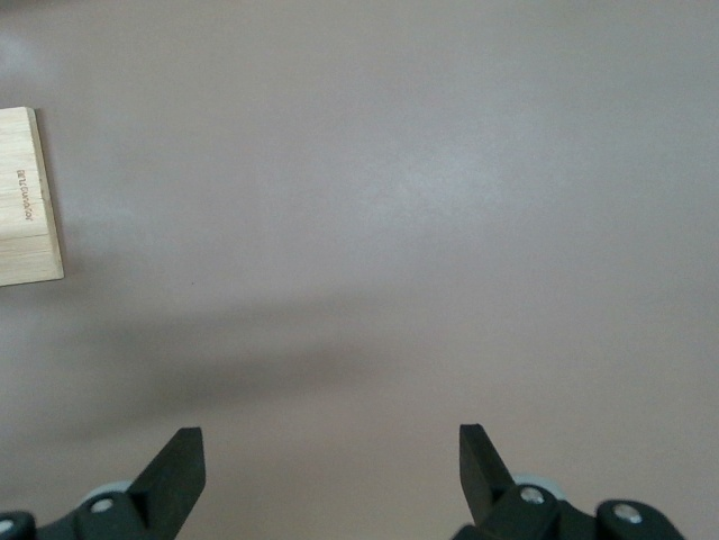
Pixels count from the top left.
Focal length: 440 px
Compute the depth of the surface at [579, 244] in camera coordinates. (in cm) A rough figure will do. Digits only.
60

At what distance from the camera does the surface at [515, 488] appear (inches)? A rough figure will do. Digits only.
4

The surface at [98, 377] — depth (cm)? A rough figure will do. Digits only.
63

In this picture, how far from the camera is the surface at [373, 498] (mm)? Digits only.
643

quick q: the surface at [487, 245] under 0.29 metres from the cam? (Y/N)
N

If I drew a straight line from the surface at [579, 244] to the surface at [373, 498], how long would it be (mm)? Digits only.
471

